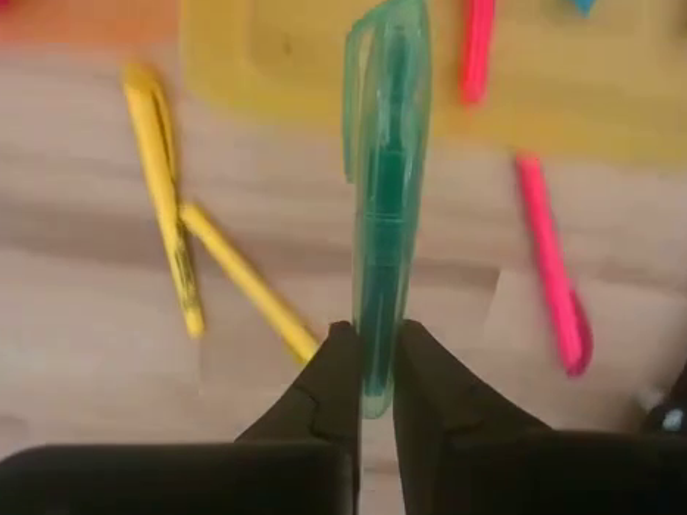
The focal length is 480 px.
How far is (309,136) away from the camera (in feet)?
0.73

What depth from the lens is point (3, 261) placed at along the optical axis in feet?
0.80

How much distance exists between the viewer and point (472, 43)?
200mm

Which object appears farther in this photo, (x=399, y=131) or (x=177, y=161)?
(x=177, y=161)

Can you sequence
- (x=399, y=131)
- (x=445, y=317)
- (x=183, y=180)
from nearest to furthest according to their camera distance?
(x=399, y=131)
(x=183, y=180)
(x=445, y=317)

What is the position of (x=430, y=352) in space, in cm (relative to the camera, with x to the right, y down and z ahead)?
(1.6, 1.8, 8.8)

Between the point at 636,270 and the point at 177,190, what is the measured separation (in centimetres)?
23.5

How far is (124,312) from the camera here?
25.5cm

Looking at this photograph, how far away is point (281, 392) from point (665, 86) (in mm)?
243

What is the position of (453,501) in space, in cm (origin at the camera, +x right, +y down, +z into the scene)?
(1.4, 3.1, 6.1)

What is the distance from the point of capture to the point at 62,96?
213 millimetres

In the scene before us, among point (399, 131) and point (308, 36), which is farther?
point (308, 36)

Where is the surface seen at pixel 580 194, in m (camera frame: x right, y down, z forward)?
(0.114, -0.030, 0.234)

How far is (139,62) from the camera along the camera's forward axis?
208mm

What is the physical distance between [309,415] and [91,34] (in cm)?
21.1

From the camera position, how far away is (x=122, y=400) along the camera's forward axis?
0.28m

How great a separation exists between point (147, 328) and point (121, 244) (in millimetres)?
50

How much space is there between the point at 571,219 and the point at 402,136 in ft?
0.57

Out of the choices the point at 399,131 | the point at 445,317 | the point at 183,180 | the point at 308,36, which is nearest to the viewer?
the point at 399,131

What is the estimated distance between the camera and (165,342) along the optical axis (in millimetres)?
262

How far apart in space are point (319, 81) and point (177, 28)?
0.214ft

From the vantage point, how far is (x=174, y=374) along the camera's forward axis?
270mm

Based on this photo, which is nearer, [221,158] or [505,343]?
[221,158]
